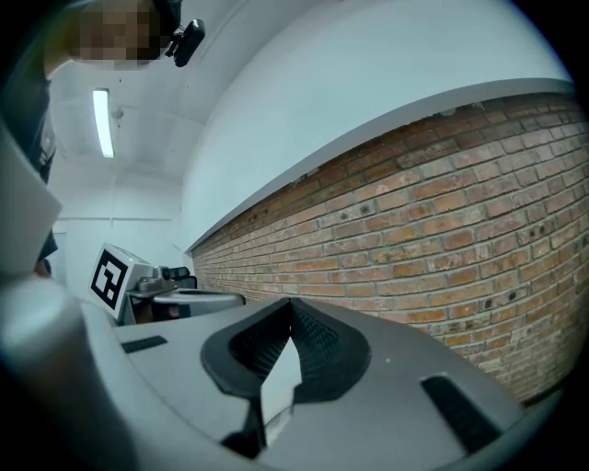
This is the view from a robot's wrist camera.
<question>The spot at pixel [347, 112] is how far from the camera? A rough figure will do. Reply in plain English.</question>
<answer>355 millimeters.</answer>
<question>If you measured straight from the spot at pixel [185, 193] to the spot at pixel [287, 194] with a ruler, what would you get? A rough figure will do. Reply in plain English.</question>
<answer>I'd say 2490 millimeters.</answer>
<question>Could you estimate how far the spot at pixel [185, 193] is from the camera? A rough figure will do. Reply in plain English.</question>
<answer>Approximately 2143 millimeters.</answer>
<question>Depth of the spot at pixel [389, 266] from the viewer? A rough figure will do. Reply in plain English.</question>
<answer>The spot at pixel [389, 266] sits about 417 millimeters away.</answer>
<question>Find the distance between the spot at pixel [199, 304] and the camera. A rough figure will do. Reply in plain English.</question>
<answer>Looks like 114 millimeters.</answer>
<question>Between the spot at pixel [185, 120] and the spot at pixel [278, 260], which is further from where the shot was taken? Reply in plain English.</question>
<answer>The spot at pixel [185, 120], it's more distant.</answer>
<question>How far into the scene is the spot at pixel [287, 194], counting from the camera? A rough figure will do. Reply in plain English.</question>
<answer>Roughly 718 millimeters.</answer>
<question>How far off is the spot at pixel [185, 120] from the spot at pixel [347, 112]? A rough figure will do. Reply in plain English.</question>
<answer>They're about 2360 millimeters apart.</answer>
